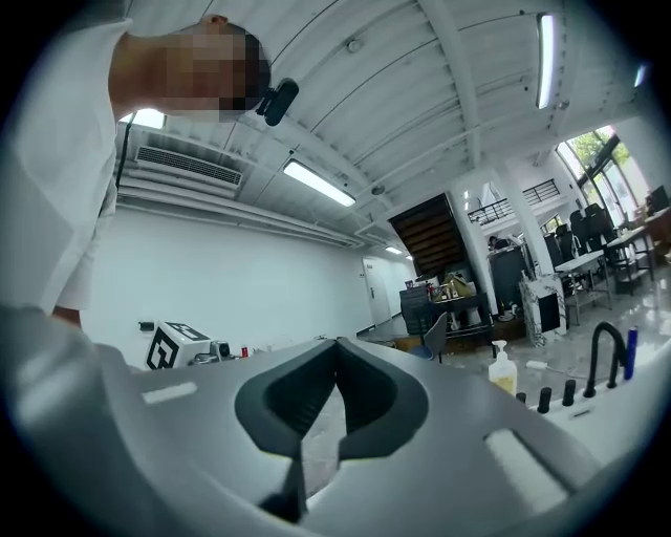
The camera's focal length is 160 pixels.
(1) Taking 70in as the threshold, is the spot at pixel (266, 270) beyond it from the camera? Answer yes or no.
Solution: Yes
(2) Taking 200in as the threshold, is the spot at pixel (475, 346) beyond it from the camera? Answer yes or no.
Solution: No
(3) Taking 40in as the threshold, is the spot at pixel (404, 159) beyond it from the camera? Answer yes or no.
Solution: Yes
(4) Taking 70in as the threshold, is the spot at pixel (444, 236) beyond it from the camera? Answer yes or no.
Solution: Yes
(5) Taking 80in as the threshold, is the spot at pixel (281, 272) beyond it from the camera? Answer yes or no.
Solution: Yes
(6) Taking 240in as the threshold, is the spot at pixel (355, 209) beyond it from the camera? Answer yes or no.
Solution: No
